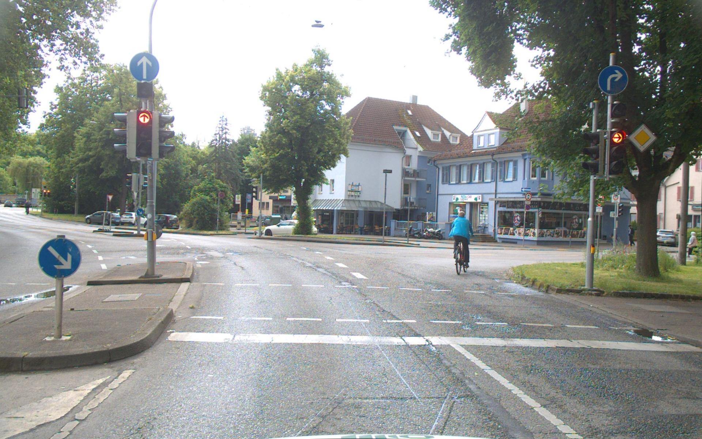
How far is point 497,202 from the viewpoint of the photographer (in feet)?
165

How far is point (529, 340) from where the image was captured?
7.56 meters

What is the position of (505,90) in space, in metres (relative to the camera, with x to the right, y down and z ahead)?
(5.25, -4.24, 20.91)

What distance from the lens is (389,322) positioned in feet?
28.1

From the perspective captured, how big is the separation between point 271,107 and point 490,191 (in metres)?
22.3

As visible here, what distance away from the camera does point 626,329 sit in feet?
28.7

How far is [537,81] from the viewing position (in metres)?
18.2

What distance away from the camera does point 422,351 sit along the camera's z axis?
6.76 metres

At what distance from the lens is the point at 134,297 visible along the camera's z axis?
1014 centimetres

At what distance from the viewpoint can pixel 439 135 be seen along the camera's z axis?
65.4 meters

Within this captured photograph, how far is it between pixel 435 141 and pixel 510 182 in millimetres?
17430

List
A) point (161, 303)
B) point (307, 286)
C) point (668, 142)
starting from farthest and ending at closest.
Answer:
point (668, 142) → point (307, 286) → point (161, 303)

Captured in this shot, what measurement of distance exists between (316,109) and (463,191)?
20403mm

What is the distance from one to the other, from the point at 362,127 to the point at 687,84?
49.2 m

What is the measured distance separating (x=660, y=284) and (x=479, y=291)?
227 inches

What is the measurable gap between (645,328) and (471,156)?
4446 cm

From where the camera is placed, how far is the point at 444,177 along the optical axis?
5673cm

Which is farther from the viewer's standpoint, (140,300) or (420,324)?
(140,300)

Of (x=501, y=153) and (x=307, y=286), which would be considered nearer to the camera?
(x=307, y=286)

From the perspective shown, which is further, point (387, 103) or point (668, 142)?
point (387, 103)

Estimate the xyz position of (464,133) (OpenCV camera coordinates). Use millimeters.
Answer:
(12617, -9144, 68816)

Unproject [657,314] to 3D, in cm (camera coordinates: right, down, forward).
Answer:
(523, 164, 1025)

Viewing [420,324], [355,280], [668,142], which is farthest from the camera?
[668,142]
